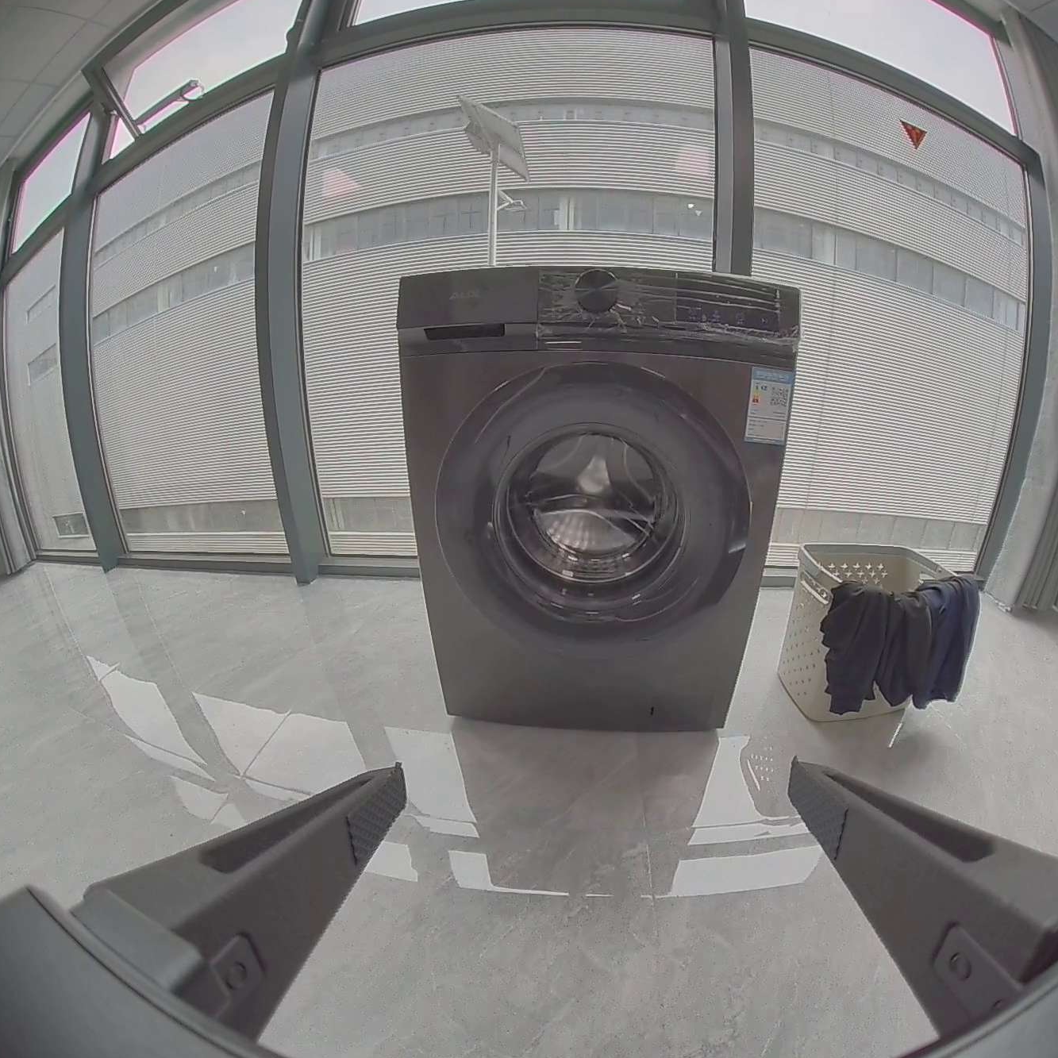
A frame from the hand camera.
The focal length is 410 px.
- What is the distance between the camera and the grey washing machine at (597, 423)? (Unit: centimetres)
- About 56.8 cm from the camera.
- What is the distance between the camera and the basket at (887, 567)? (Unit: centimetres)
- About 93.4 cm from the camera.
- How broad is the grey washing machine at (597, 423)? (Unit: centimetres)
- Somewhere near 57.6 cm.
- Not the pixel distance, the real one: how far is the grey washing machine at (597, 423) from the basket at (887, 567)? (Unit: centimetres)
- Close to 87.7 cm.
